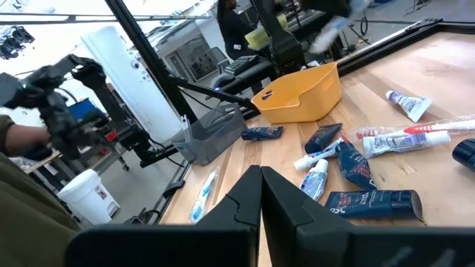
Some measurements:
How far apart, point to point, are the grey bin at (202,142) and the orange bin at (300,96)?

Somewhere around 0.277 m.

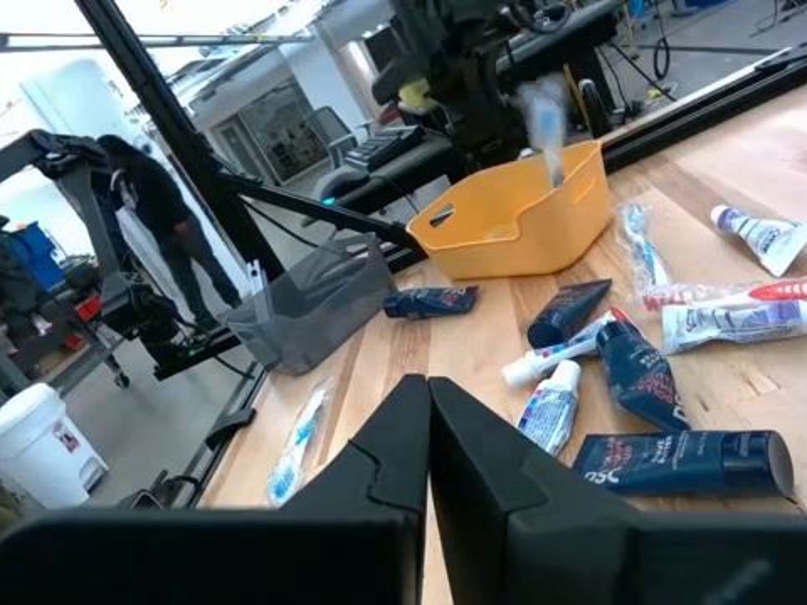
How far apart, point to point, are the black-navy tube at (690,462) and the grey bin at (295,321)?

Somewhere around 0.453 m.

